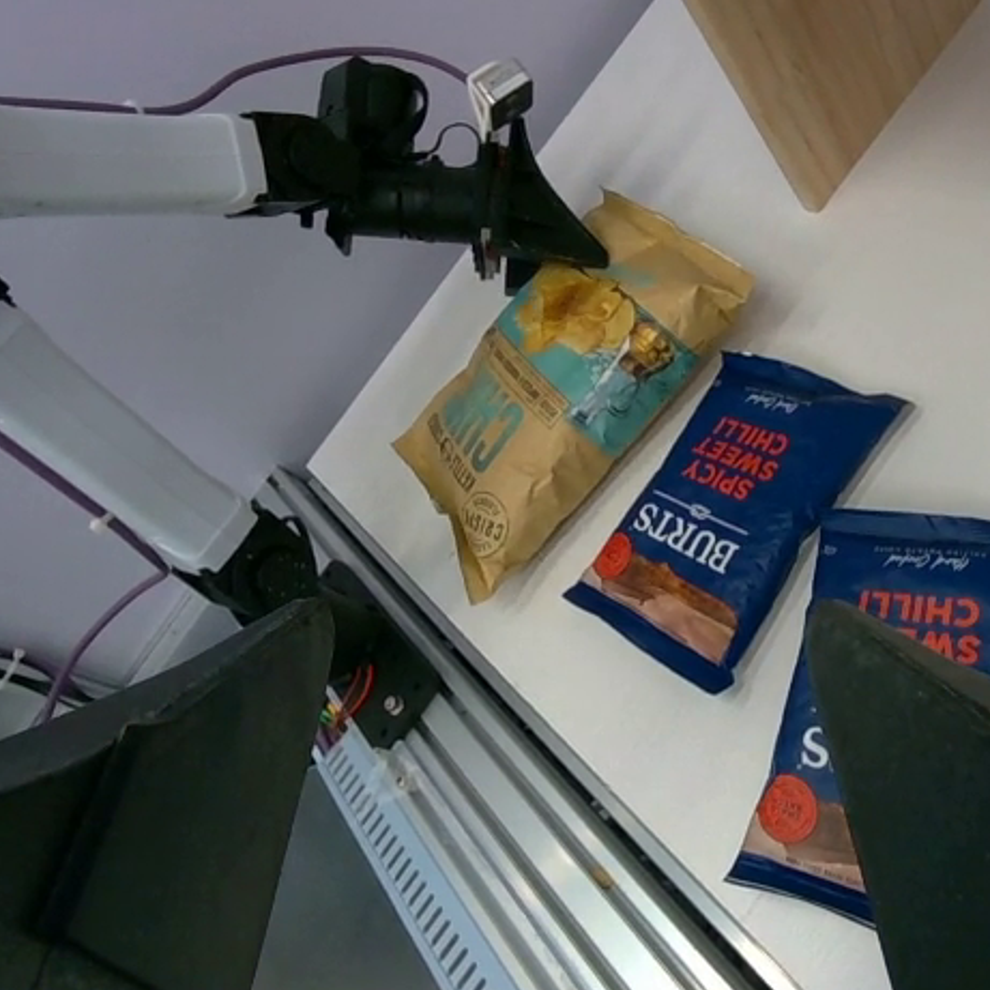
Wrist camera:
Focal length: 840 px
Quick one: left or right to line the gripper up with the tan bag at (x=589, y=353)?
Answer: Right
Toward the blue bag at (x=988, y=595), does the tan bag at (x=589, y=353) need to move up or down in the image?
Answer: Down
To line the gripper up with the blue bag at (x=988, y=595) along the image's horizontal axis, should it move left or right?
Answer: Right
